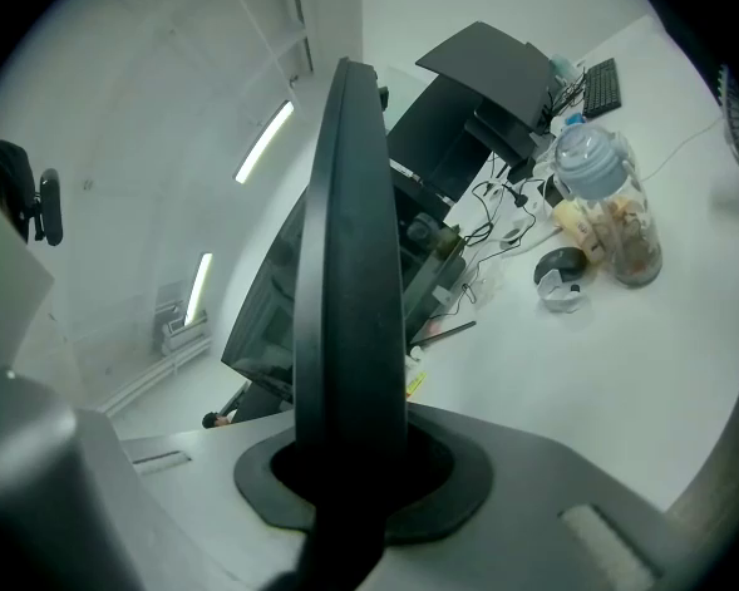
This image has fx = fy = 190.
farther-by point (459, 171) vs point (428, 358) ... 0.18 metres
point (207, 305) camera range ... 3.05 metres
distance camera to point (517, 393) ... 0.21 metres
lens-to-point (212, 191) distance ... 2.17 metres
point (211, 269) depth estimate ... 2.90 metres
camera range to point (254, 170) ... 2.57 metres
